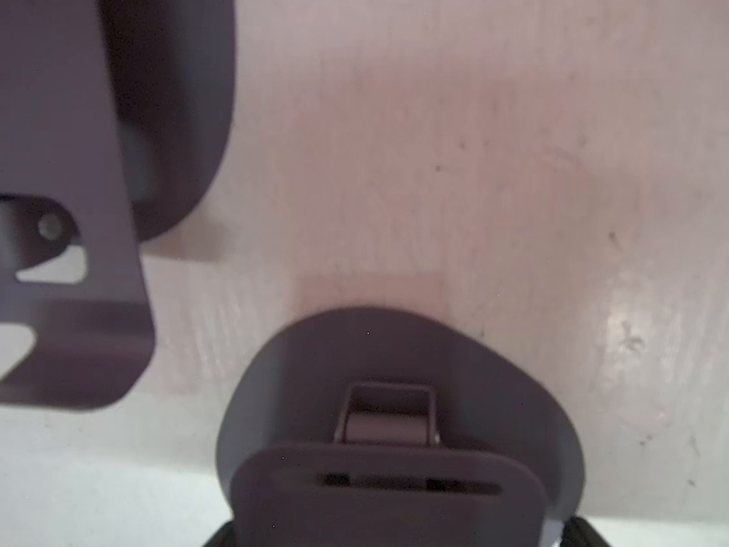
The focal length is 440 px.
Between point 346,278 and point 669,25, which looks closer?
point 669,25

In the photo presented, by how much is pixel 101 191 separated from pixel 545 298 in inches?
3.10

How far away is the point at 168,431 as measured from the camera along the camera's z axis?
0.12m

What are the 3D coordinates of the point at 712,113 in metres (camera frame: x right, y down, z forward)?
(0.057, -0.024, 0.067)

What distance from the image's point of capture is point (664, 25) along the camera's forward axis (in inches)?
2.56

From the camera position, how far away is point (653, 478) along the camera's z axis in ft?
0.30

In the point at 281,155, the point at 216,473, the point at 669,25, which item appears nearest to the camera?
the point at 669,25

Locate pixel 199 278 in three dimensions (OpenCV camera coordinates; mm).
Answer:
(-34, 1, 98)

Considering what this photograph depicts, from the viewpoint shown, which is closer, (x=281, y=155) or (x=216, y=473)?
(x=281, y=155)

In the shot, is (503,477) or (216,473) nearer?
(503,477)

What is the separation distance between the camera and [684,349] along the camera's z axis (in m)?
0.08

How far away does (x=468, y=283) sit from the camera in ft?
0.28

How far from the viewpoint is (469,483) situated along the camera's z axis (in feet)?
0.26

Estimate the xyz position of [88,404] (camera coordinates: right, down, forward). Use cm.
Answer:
(-4.3, 2.0, 7.4)

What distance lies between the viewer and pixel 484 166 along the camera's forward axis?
0.255ft

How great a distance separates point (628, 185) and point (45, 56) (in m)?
0.09

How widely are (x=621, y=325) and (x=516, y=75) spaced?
48 millimetres

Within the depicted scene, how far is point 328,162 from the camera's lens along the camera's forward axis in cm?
8.4

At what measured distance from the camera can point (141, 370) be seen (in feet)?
0.26

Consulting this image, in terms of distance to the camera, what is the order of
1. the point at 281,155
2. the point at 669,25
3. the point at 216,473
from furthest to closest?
the point at 216,473 → the point at 281,155 → the point at 669,25

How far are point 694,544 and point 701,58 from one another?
99mm

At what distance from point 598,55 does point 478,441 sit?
0.07 metres

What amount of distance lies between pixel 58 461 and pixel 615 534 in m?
0.15
